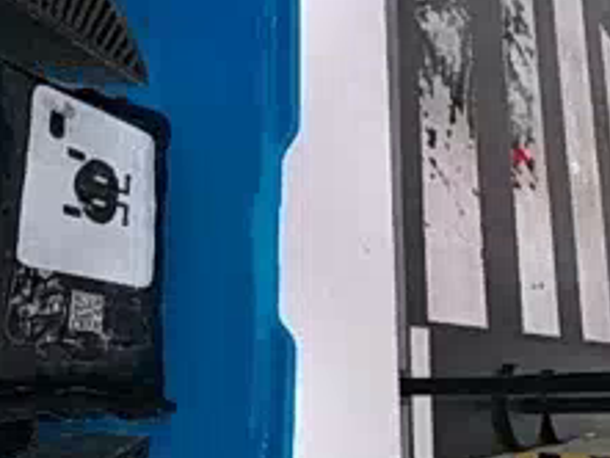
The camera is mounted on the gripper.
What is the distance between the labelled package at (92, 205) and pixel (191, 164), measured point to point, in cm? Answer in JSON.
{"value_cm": 5.4}

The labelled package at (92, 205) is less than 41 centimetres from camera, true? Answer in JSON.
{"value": true}

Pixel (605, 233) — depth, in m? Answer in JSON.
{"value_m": 3.363}

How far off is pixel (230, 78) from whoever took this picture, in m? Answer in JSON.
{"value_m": 0.271}

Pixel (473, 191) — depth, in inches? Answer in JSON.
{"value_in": 86.4}

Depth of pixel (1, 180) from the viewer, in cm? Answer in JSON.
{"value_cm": 20.7}

